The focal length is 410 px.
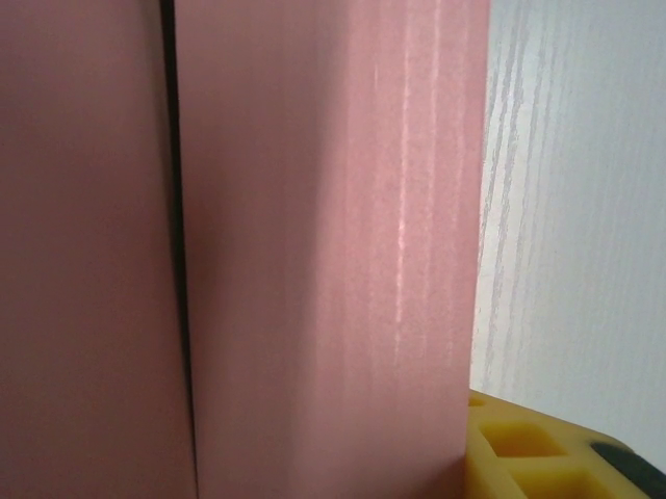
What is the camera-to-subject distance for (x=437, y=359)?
0.06m

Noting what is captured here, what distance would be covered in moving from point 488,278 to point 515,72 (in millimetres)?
83

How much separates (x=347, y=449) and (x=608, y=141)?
0.556 ft

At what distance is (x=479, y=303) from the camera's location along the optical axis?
0.17 meters

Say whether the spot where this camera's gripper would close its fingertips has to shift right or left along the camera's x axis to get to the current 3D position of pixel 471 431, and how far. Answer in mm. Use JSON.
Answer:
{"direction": "right", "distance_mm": 22}

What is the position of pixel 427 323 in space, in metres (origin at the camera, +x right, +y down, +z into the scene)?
(0.015, 0.011, 0.061)

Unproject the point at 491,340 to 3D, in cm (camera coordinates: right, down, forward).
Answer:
(6.7, 3.8, 16.8)

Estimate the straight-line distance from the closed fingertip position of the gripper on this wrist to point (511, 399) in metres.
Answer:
0.11

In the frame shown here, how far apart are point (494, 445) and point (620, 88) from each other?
162 mm

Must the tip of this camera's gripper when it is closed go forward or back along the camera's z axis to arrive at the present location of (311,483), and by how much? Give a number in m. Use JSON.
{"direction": "back", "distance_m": 0.035}

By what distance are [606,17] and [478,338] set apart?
138 millimetres

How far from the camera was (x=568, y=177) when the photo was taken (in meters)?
0.17

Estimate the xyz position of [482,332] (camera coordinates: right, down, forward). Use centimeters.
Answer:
(6.3, 3.4, 16.8)

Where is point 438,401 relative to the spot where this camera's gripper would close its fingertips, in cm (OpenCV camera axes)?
(1.4, -1.2, -3.2)

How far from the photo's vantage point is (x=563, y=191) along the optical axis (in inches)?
6.49

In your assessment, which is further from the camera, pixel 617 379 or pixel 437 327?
pixel 617 379

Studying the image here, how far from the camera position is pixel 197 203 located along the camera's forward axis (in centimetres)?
5.8

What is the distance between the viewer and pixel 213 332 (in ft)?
0.19

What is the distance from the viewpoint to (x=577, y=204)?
0.17 metres

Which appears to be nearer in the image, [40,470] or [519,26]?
[40,470]

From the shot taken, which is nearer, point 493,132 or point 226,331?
point 226,331

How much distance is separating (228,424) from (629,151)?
18.5cm

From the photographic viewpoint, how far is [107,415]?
0.06 metres

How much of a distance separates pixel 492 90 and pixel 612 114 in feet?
0.17

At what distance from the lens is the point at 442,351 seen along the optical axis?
0.06 meters
